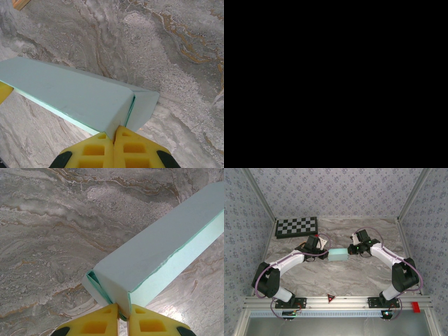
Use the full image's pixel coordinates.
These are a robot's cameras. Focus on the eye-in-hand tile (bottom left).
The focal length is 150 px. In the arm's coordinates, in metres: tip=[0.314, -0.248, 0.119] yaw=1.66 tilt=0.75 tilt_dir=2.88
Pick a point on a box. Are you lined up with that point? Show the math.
Box: at (156, 250)
Going straight down, the gripper lands at: (98, 304)
Offset right in the image ≈ 0.015 m
Offset up in the image ≈ 0.037 m
Image right, in the arm's axes = (cos(yaw), sin(yaw)) = (cos(1.66), sin(1.66)) = (-0.089, 0.996)
Image up, in the arm's axes = (-sin(yaw), cos(yaw)) = (-0.996, -0.089)
Move = offset right × image right + offset up × image up = 0.015 × (-0.089, 0.996) + 0.037 × (-0.996, -0.089) = (-0.038, 0.012) m
New position = tip + move = (0.314, -0.248) + (-0.038, 0.012) = (0.276, -0.236) m
Distance to move = √((-0.038)² + 0.012²) = 0.040 m
Lined up (within 0.02 m)? 0.040 ≥ 0.02, so no
